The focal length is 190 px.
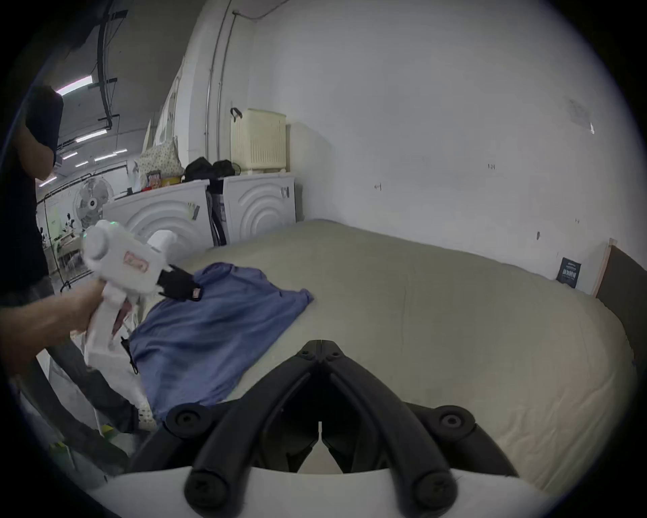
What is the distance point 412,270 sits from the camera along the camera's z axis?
613mm

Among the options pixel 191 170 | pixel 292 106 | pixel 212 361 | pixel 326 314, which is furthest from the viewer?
pixel 292 106

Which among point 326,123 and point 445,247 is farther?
point 326,123

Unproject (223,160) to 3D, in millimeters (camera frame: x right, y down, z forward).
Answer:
(-736, -732, 1171)

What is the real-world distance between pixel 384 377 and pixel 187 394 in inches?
12.79

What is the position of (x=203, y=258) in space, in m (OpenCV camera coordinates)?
(-0.513, -0.004, 0.718)

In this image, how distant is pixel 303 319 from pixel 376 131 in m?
1.108

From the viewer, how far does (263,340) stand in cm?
34.0

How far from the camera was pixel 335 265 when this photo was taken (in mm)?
649

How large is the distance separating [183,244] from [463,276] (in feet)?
4.045

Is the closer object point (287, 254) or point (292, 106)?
point (287, 254)

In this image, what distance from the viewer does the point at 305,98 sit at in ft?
3.713

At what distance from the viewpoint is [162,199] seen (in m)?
0.655

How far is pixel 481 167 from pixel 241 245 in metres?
1.258

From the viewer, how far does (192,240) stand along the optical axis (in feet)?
2.725

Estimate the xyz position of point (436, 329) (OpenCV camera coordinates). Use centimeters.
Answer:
(24.4, 15.1, 35.1)

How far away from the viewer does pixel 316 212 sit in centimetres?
143.2

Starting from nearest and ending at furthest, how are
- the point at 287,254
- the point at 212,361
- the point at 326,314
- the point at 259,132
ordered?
the point at 212,361 → the point at 326,314 → the point at 287,254 → the point at 259,132

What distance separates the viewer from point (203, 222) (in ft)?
2.813

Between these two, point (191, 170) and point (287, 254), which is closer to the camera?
point (287, 254)

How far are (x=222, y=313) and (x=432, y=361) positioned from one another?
0.455 meters

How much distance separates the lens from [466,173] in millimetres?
734

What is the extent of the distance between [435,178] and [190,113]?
2049 millimetres
